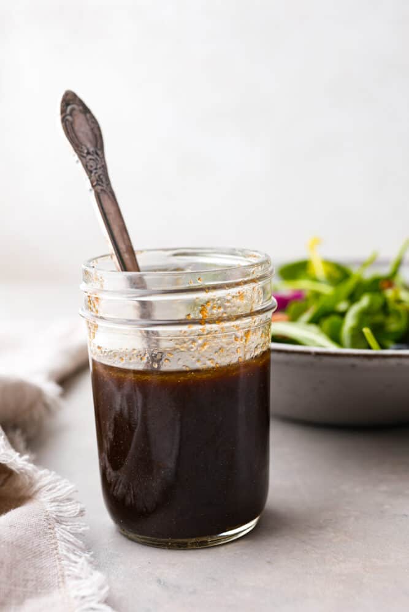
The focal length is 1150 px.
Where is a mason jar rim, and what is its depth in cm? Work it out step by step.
Location: (183, 276)
Edges: (83, 276), (271, 264)
Apparent size = sqrt((271 - 83)**2 + (276 - 264)**2) = 188 px
Real size ~ 7.0 cm
Distance = focal length * real size / apparent size = 1150 * 7.0 / 188 = 42.8 cm
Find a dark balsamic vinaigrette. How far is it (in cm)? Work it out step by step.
Location: (183, 446)
Edges: (100, 468), (268, 424)
Apparent size = sqrt((268 - 100)**2 + (468 - 424)**2) = 174 px
Real size ~ 6.2 cm
Distance = focal length * real size / apparent size = 1150 * 6.2 / 174 = 41.0 cm
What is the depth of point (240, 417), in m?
0.417
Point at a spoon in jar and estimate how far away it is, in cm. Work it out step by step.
Location: (97, 175)
Edges: (68, 90), (130, 271)
Apparent size = sqrt((130 - 68)**2 + (271 - 90)**2) = 191 px
Real size ~ 7.1 cm
Distance = focal length * real size / apparent size = 1150 * 7.1 / 191 = 42.7 cm
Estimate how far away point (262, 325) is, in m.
0.426
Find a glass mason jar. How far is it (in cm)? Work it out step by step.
Location: (182, 390)
Edges: (177, 248), (187, 547)
Apparent size = sqrt((187 - 177)**2 + (547 - 248)**2) = 299 px
Real size ~ 10.8 cm
Distance = focal length * real size / apparent size = 1150 * 10.8 / 299 = 41.5 cm
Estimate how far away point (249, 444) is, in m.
0.422
